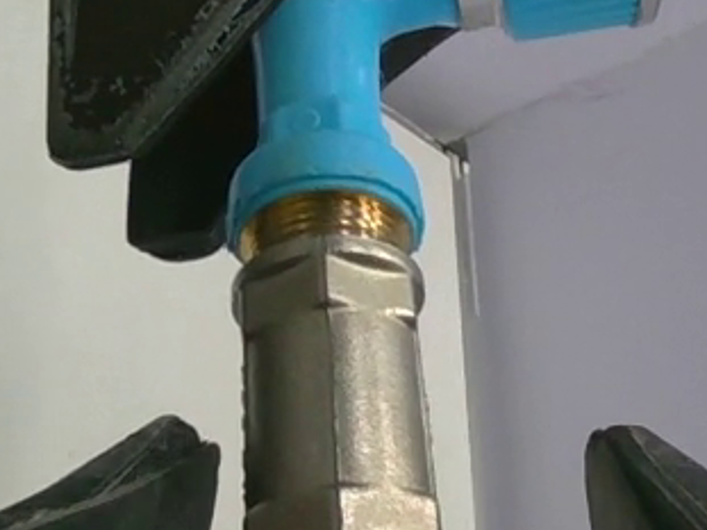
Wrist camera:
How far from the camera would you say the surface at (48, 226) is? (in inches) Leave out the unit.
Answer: 24.5
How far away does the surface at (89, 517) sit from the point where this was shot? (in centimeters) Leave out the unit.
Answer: 9.8
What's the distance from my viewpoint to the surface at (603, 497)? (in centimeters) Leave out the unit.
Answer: 13.6
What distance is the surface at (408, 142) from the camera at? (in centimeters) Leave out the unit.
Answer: 98.0
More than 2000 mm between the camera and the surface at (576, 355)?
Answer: No
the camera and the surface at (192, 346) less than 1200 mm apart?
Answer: Yes
